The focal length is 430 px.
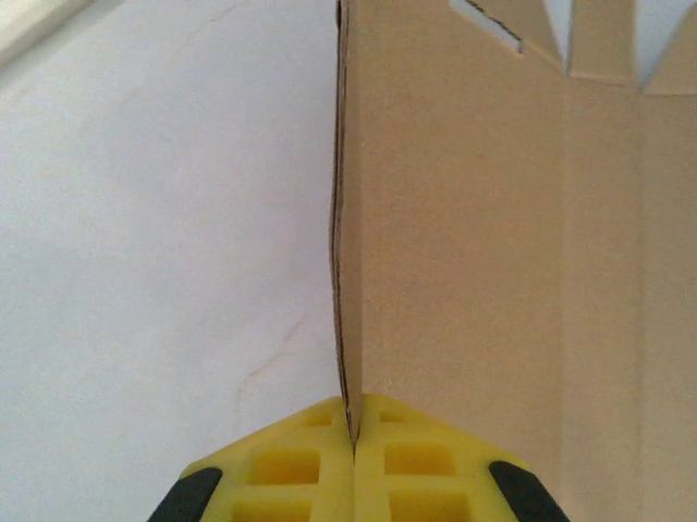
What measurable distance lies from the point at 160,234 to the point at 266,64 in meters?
0.14

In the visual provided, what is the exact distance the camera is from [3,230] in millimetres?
307

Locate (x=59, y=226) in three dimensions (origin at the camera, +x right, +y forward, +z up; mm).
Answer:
(-208, 304, 24)

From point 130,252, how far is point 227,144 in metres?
0.10

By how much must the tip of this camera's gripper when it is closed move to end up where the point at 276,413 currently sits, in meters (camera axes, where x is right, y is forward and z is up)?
(-0.048, 0.180, -0.064)

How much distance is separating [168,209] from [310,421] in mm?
259

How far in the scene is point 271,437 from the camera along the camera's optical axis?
2.89 inches

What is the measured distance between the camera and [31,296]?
298 millimetres

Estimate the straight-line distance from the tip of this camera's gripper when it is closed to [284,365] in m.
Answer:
0.19

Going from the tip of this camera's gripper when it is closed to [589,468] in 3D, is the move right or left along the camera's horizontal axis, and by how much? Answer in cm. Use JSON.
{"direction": "right", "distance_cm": 13.0}

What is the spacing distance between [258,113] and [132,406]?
0.715ft

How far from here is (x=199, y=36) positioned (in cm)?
31.8

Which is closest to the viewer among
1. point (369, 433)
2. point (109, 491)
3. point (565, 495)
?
point (369, 433)

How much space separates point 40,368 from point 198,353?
11.2 cm

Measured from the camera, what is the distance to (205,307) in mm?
287

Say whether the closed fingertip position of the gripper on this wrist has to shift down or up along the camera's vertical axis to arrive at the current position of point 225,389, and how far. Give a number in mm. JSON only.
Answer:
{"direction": "down", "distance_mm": 50}

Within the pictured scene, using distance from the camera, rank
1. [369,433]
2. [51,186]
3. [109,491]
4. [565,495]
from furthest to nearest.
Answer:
[51,186] > [109,491] > [565,495] > [369,433]

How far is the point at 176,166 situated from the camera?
0.997ft

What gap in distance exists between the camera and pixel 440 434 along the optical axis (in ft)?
0.24

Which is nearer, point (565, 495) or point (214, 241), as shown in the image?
point (565, 495)

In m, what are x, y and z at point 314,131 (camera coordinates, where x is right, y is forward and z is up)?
(-0.025, 0.300, 0.091)

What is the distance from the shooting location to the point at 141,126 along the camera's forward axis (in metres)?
0.31

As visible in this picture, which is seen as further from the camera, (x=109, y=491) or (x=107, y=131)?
(x=107, y=131)

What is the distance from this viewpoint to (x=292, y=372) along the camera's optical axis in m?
0.28

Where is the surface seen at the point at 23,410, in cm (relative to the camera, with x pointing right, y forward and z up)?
(-22.0, 28.7, -10.2)

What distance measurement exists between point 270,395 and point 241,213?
123mm

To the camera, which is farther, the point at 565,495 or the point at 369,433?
the point at 565,495
